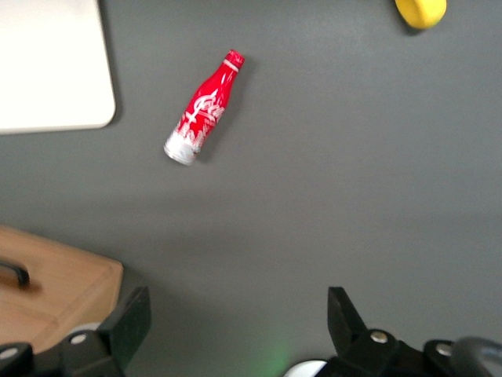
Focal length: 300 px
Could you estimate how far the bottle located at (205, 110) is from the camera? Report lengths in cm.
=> approx. 44.9 cm
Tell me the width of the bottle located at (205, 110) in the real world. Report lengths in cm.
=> approx. 4.8 cm
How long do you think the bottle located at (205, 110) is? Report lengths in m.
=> approx. 0.187 m
